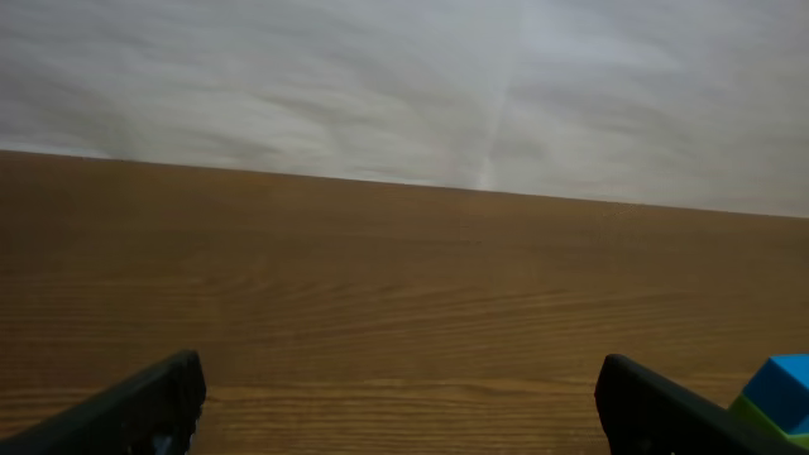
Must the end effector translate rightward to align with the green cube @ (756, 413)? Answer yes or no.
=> Yes
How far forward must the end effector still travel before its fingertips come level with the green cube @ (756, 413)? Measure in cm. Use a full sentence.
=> The approach depth from the fingertips to the green cube @ (756, 413) is about 10.1 centimetres.
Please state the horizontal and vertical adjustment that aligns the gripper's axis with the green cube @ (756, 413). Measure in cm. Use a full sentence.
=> Move the gripper 19.7 centimetres to the right and 12.1 centimetres down.
